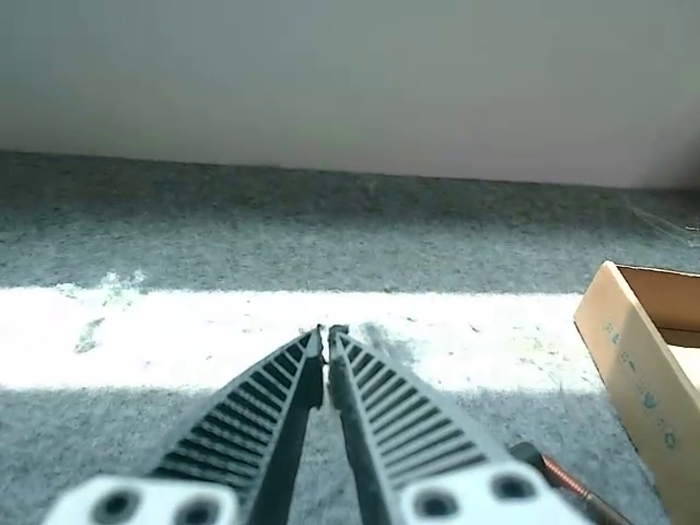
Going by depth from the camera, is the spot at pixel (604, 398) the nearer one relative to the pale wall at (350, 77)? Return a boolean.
true
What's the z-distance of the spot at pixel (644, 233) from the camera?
roughly 46.6 cm
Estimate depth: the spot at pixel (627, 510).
roughly 23.6 cm
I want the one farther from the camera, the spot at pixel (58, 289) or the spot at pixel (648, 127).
the spot at pixel (648, 127)
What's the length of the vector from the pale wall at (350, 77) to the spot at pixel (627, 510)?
roughly 36.1 cm
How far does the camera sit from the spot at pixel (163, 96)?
roughly 41.4 cm
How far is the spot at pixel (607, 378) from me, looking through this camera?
roughly 29.9 cm
